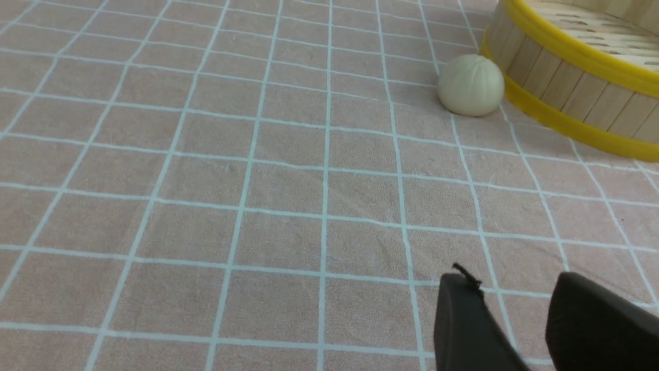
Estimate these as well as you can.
Going straight from the surface at column 457, row 193 to the surface at column 260, row 167 covers 13 cm.
Going straight from the surface at column 218, row 63 to the surface at column 485, row 68 covers 20 cm.
Going straight from the surface at column 137, row 211 to the surface at column 609, row 264 covers 27 cm.
In this image, the surface at column 485, row 68 is behind the surface at column 260, row 167 by roughly 6 cm.
The camera sees the surface at column 597, row 71 at a depth of 34 cm.
The surface at column 609, row 264 has a depth from the camera of 28 cm.
From the viewpoint of this photo, the surface at column 218, row 63 is 36 cm away.
